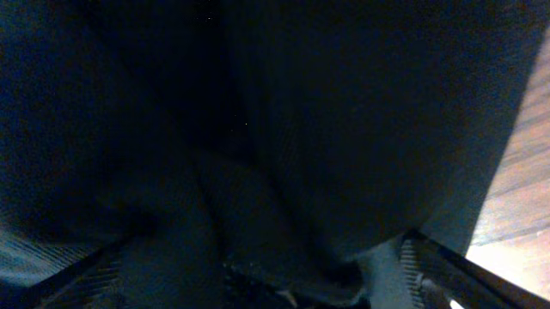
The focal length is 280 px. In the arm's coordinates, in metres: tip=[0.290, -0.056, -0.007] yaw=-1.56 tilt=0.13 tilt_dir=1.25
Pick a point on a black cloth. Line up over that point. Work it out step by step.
Black cloth: at (281, 130)
Going straight down, the gripper lands at: (271, 255)
Error right in the picture ≈ 0.001 m
Error up in the picture ≈ 0.043 m
Picture right, in the arm's axes = (cos(yaw), sin(yaw)) = (cos(-1.56), sin(-1.56)) = (0.011, -1.000)
Picture up, in the arm's axes = (-sin(yaw), cos(yaw)) = (1.000, 0.011)
Move = error right · picture right + error up · picture up = 0.001 · (0.011, -1.000) + 0.043 · (1.000, 0.011) = (0.043, -0.001) m
New position = tip + move = (0.290, -0.056) + (0.043, -0.001) = (0.333, -0.057) m
Length of the move = √(0.043² + (-0.001)²) = 0.043 m
Lined up before the move (within 0.02 m)? 0.043 ≥ 0.02, so no
